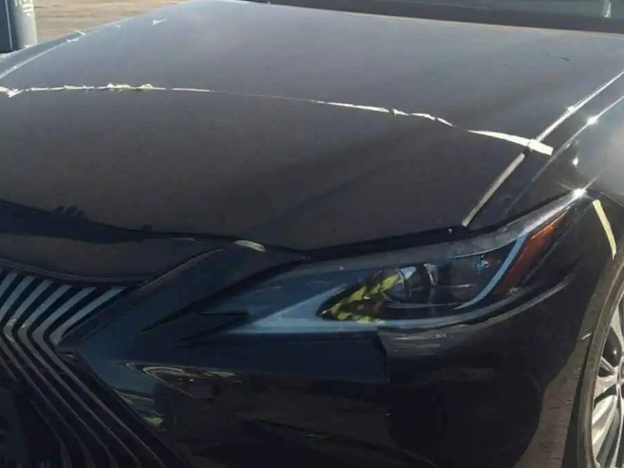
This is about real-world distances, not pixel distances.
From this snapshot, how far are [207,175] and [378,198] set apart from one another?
15.1 inches

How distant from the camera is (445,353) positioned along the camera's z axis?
6.37 ft

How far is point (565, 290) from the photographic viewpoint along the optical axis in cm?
211

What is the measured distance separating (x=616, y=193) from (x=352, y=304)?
29.3 inches

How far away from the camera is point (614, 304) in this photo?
2.33 meters

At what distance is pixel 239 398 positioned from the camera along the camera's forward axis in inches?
75.6

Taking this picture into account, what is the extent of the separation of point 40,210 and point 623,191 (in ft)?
4.20

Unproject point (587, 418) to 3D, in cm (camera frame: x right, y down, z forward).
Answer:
(62, 42, 230)

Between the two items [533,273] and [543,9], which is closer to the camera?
[533,273]

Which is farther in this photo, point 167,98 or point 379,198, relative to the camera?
point 167,98

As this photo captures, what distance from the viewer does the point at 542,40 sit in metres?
2.83

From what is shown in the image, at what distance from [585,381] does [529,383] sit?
0.26 meters

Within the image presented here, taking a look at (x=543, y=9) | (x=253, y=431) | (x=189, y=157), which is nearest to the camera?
(x=253, y=431)

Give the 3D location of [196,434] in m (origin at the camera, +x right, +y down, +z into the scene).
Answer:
(-0.21, 0.37, 1.94)

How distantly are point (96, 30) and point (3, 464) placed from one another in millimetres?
1625

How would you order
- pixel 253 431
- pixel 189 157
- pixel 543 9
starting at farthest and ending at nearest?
pixel 543 9
pixel 189 157
pixel 253 431

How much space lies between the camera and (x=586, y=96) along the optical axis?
243cm

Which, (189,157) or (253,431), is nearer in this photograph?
(253,431)

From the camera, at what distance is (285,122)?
2.40 meters

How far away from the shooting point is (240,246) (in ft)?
6.59

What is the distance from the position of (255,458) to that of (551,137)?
942 mm

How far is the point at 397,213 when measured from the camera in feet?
6.65

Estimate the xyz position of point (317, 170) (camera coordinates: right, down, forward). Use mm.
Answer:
(12, -134, 2176)
